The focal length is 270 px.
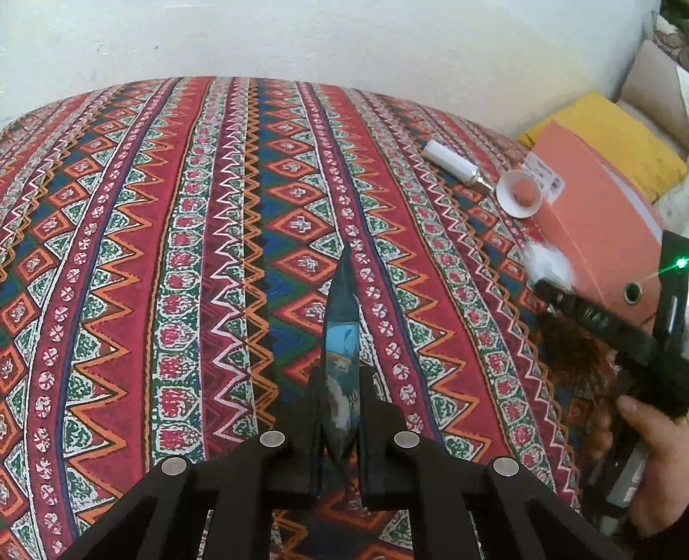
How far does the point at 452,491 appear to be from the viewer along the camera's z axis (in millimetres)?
48

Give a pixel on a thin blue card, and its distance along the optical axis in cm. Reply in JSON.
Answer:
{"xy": [342, 345], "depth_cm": 9.6}

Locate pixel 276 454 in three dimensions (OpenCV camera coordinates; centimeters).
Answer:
(-1.9, 4.5, 6.2)

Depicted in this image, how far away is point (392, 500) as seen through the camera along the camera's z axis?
0.178 ft

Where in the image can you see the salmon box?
(599, 207)

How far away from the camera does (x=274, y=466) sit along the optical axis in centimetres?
6.1

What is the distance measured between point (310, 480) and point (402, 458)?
1.01 inches

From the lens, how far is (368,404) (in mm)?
89

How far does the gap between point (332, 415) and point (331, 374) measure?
0.014 metres

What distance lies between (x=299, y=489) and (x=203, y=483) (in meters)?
0.026

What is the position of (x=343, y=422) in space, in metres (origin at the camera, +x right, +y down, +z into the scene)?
(0.000, 0.043, 0.079)

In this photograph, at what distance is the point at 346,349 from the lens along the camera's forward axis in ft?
0.312

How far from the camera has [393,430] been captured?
2.98 inches

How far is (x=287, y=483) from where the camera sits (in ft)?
0.183

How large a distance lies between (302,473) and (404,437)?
31 millimetres

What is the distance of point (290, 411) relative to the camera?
0.280ft
